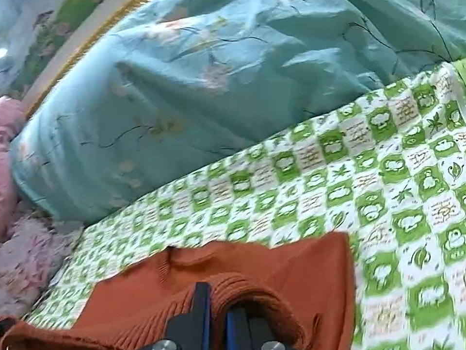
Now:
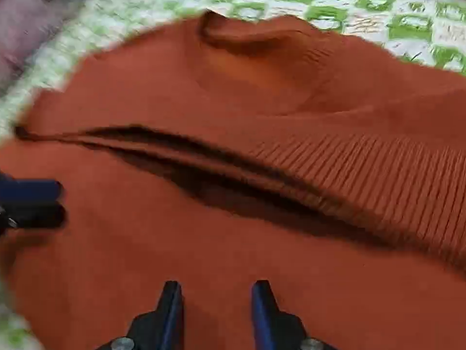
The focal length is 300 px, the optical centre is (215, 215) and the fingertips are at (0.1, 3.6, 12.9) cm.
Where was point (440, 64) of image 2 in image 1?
[302, 235]
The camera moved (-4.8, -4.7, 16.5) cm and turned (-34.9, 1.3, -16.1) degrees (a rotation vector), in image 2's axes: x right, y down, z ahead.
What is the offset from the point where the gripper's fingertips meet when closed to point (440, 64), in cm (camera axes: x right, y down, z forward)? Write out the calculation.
Match in image 1: (302, 235)
Lens distortion: too large to triangulate
Depth by eye ≈ 15.2 cm
Right of the camera ≈ 16.6 cm
Down from the camera ≈ -11.1 cm
Offset = (right, down, depth) − fingertips = (16.6, -11.1, 15.2) − (0.1, 3.6, 12.9) = (16.5, -14.7, 2.3) cm
If I closed now, would that point be between the fingertips? no
